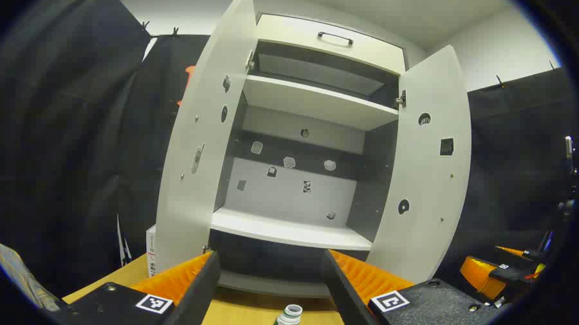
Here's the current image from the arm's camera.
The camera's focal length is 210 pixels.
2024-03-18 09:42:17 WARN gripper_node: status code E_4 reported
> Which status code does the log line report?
The log line reports status code E_4.
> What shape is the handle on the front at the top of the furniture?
It is a long, thin bar.
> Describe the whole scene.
A tall white cabinet stands with its two doors swung open, showing shelves with nothing standing on them and a back panel with several small patches. Dark curtains hang on both sides, and orange and black gripper fingers with printed square markers reach in from the bottom. A small bottle or container with a light top is at the bottom edge between the fingers.
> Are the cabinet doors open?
Yes, both of the cabinet doors are open.
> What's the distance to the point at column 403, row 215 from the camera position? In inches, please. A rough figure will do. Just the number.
17
